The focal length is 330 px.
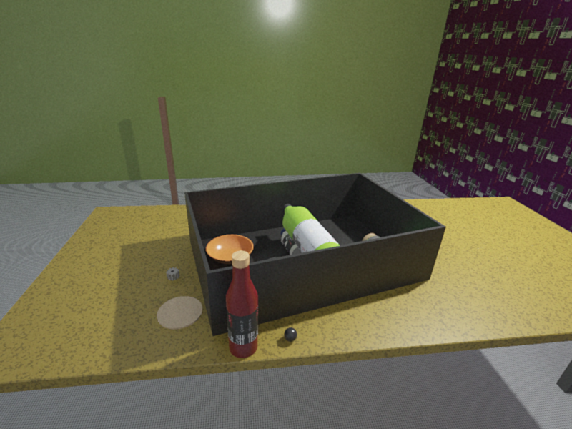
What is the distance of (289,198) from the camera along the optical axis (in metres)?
1.09

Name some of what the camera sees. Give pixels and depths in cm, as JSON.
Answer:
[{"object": "coaster", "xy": [179, 312], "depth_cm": 75.7}, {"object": "ball", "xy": [290, 334], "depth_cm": 68.6}, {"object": "bottle", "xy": [242, 309], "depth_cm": 59.8}, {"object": "bowl", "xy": [228, 247], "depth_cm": 99.2}]

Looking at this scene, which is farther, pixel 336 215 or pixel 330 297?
pixel 336 215

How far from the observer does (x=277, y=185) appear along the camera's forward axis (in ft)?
3.44

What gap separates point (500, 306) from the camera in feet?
2.70

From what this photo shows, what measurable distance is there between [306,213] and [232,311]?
0.40 m

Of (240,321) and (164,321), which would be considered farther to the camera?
(164,321)

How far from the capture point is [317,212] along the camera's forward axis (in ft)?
3.80

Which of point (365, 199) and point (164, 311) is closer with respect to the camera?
point (164, 311)

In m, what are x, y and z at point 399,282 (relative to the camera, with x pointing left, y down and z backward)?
(-0.299, 0.178, -0.861)

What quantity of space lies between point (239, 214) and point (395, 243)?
1.614 ft

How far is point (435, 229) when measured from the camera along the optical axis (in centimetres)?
81.8

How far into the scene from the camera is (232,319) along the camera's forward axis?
616mm

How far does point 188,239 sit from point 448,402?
143.2 centimetres

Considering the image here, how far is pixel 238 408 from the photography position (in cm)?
147.1

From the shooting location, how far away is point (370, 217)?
1.12 m

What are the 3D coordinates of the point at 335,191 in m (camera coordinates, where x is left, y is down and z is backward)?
(-0.174, -0.079, -1.144)

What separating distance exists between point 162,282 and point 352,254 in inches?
19.53
